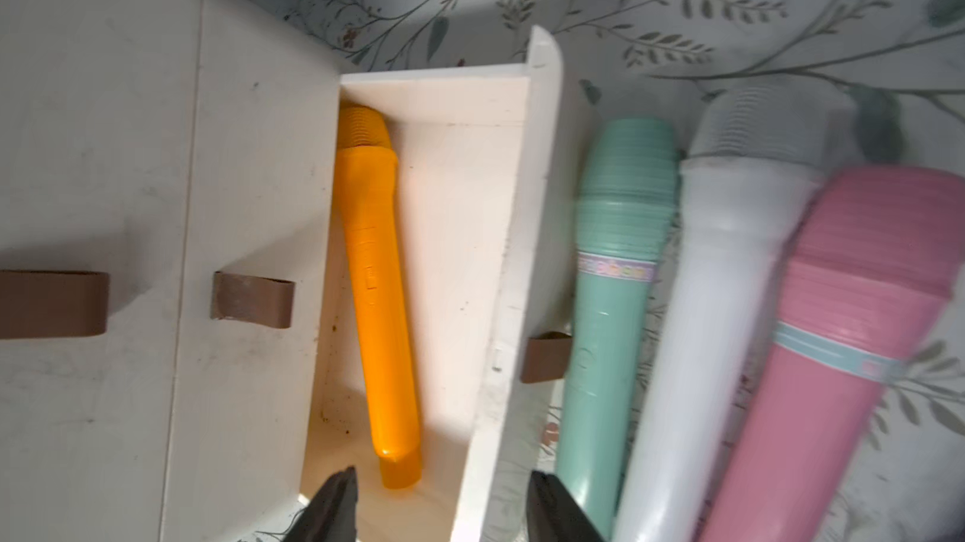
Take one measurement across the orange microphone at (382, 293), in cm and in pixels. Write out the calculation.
True size ~ 3.5 cm
Opposite edges: (352, 296), (405, 291)
Size in pixels = sqrt((405 - 352)**2 + (296 - 291)**2) = 53 px
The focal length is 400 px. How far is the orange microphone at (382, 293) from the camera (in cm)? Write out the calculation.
Depth = focal length * true size / size in pixels = 400 * 3.5 / 53 = 26.4 cm
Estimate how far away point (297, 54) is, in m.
0.21
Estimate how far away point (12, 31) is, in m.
0.13
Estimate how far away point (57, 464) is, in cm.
14.8
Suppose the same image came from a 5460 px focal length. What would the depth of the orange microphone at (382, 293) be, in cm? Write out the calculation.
Depth = focal length * true size / size in pixels = 5460 * 3.5 / 53 = 360.6 cm
